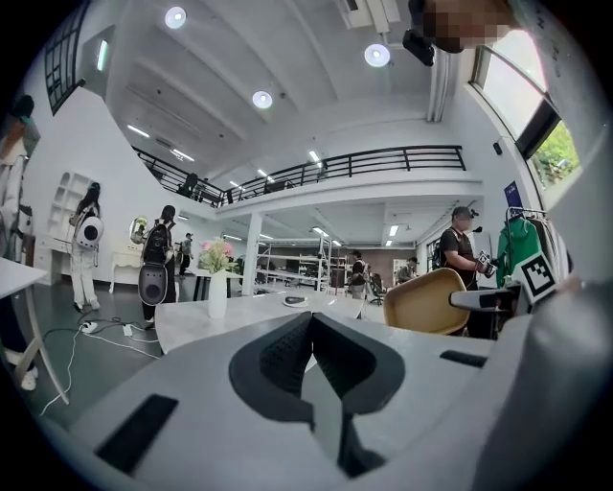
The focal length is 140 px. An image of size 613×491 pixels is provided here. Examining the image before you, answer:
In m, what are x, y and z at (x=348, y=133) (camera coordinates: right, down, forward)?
(1.090, -3.016, 3.390)

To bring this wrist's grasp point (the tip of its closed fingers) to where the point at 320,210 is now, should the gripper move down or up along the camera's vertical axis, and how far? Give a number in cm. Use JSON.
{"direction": "up", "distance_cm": 95.4}

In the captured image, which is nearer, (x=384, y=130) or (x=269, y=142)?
(x=384, y=130)

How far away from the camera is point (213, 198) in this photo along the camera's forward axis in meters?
4.614

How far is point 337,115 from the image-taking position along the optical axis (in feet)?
11.154

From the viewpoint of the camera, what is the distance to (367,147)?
318.7cm

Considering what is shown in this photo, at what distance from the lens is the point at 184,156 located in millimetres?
4914

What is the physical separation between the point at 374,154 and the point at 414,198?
1454mm

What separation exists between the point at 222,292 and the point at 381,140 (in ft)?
14.427

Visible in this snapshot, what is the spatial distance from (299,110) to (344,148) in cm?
215.6

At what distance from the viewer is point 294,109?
376.6cm

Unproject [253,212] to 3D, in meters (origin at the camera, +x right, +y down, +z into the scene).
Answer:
(-1.510, -0.817, 3.750)

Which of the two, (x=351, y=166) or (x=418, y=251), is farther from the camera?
(x=418, y=251)

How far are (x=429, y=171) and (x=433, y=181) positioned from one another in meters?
0.209

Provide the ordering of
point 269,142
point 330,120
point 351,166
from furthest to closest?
point 269,142
point 330,120
point 351,166

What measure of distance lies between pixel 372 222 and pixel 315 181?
232.4 centimetres

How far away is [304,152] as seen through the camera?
518.9 cm

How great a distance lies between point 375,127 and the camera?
308.6 centimetres

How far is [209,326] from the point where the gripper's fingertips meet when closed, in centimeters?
47.6

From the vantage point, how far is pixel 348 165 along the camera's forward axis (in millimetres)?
3182

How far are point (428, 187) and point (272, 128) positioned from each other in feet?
16.839

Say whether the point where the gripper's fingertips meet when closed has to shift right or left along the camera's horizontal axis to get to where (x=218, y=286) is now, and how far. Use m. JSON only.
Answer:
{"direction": "left", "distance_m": 0.342}

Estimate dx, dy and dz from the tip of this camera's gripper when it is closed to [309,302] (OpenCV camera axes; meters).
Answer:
(-0.001, 0.347, 0.809)

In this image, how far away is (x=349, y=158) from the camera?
117.58 inches

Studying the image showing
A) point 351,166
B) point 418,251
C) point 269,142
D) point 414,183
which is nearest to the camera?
point 414,183

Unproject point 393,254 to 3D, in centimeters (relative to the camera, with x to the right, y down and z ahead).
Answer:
(396.7, 57.8, 623.5)

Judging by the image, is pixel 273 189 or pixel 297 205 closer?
pixel 297 205
